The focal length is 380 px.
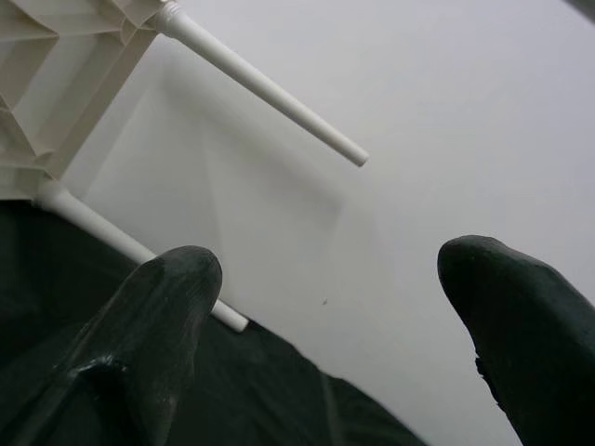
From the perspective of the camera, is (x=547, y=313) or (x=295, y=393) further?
(x=295, y=393)

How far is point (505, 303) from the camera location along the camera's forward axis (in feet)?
0.250

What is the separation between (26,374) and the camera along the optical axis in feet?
0.911

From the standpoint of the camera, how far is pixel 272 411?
1.459 feet

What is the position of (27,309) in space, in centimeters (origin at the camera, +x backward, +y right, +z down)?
(-34.5, -24.7, 8.7)

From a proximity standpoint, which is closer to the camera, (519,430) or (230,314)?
(519,430)

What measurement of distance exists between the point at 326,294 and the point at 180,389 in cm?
60.6

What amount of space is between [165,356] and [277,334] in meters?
0.627

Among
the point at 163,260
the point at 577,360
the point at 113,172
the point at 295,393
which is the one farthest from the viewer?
the point at 113,172

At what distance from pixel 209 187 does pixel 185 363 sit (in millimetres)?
603

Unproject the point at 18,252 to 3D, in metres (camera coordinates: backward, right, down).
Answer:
(-0.425, -0.314, 0.042)

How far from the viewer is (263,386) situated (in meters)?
0.487

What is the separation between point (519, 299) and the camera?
0.072m

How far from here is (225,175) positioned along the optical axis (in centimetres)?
66.0

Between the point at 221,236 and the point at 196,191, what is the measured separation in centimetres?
9.0

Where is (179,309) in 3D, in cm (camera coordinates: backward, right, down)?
(-7.1, -2.2, 1.8)

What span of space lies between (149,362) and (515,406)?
7.0cm

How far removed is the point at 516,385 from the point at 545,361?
0.035ft

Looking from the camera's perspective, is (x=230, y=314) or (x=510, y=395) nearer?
(x=510, y=395)

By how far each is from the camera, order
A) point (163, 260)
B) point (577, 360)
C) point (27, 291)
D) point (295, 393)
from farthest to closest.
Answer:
1. point (295, 393)
2. point (27, 291)
3. point (163, 260)
4. point (577, 360)

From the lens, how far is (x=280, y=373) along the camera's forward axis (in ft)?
1.830

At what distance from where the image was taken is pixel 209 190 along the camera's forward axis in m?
0.662

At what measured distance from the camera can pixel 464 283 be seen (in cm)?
9.2
